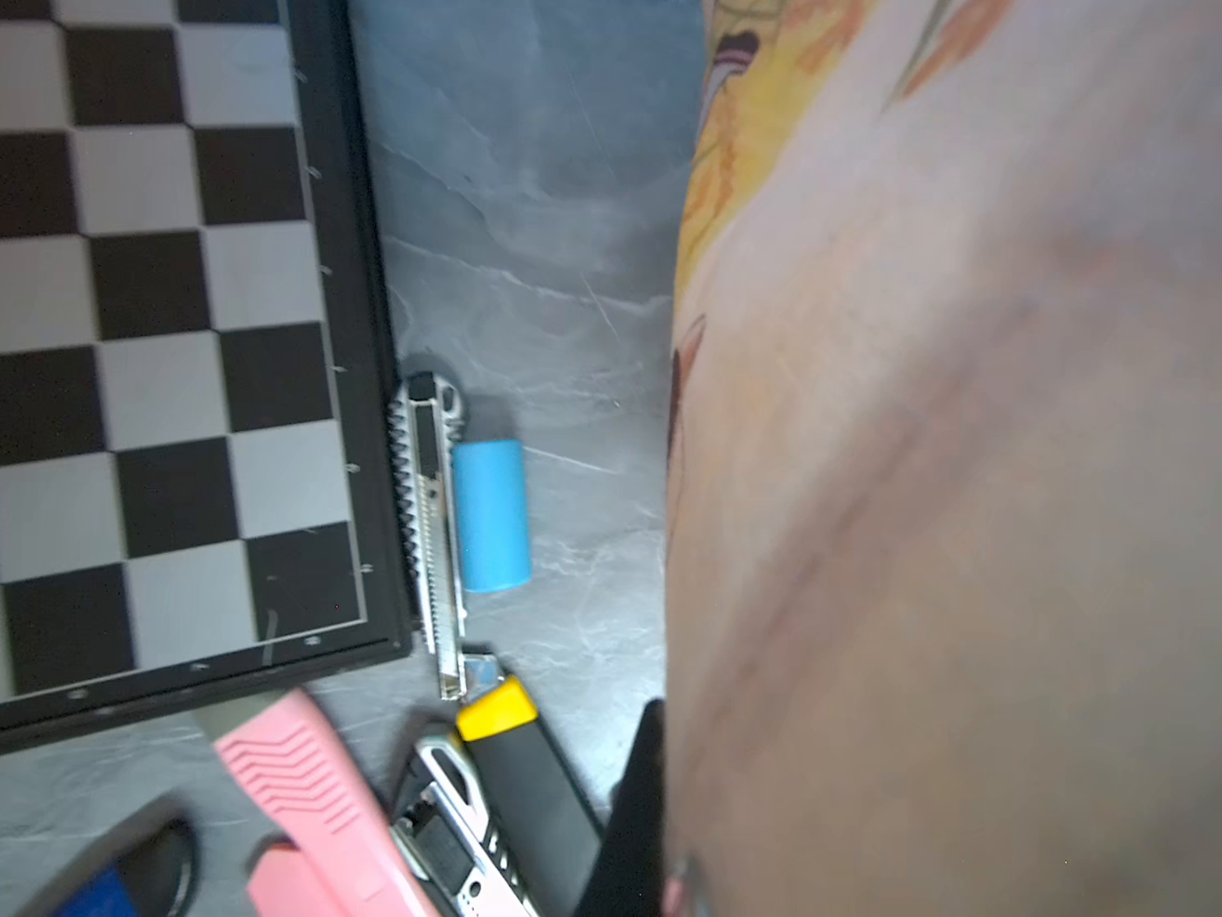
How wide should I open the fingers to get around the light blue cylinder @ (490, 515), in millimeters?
29
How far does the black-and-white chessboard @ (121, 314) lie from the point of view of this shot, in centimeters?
19.6
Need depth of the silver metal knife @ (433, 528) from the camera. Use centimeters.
23.0
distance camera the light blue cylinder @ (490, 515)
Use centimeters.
22.9
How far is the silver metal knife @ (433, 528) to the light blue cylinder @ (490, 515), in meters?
0.024
